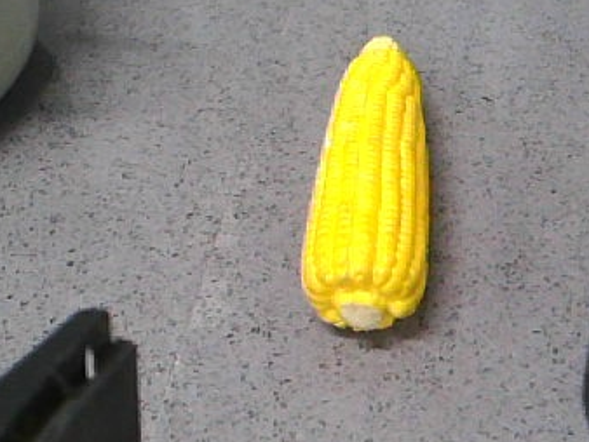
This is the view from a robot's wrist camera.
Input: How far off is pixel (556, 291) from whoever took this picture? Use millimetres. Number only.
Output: 367
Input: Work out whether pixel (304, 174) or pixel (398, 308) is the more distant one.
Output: pixel (304, 174)
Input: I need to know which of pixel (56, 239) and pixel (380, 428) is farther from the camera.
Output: pixel (56, 239)
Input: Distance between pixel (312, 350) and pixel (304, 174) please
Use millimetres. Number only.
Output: 104
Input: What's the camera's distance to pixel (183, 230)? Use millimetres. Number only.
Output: 408
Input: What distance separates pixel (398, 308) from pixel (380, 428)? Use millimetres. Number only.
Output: 44
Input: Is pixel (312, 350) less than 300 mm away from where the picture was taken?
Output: no
